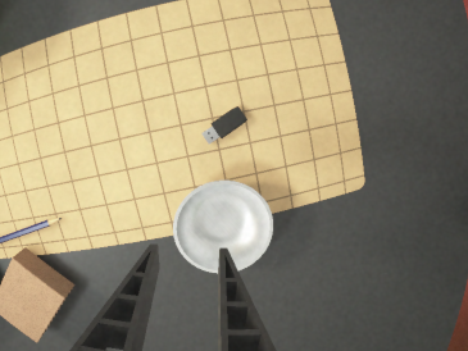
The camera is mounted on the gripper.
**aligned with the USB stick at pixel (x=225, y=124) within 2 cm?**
No.

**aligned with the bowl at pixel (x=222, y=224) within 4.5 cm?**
No.

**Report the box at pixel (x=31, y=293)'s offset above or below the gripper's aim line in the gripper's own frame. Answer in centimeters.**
down 12.0

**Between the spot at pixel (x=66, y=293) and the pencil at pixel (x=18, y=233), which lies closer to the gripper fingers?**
spot at pixel (x=66, y=293)

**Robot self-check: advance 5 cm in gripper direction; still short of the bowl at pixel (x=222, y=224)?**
Yes.

